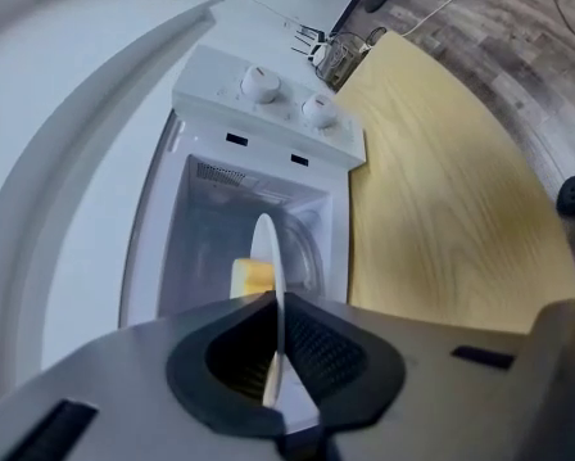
Query: How far does the camera sit from the plate at (276,294)? If it isn't there, say "not visible".
Result: ~115 millimetres
Query: At what distance from the camera does point (163,39) appear?
Result: ~692 millimetres
